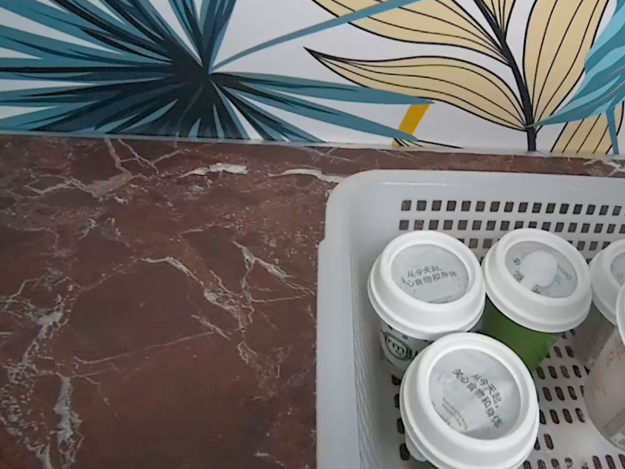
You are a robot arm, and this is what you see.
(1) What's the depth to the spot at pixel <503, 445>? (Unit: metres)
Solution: The spot at pixel <503, 445> sits about 0.240 metres away.
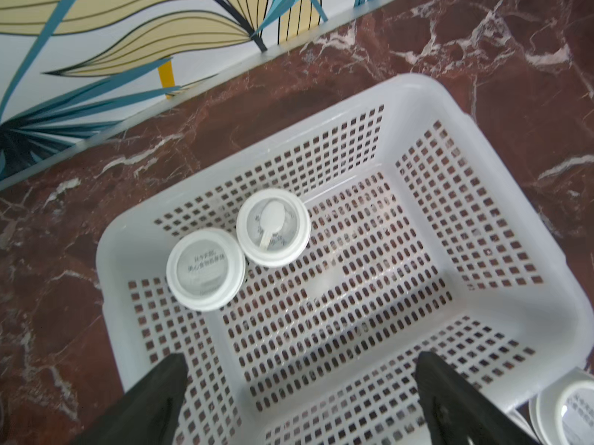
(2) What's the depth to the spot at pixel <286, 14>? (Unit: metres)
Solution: The spot at pixel <286, 14> sits about 0.365 metres away.
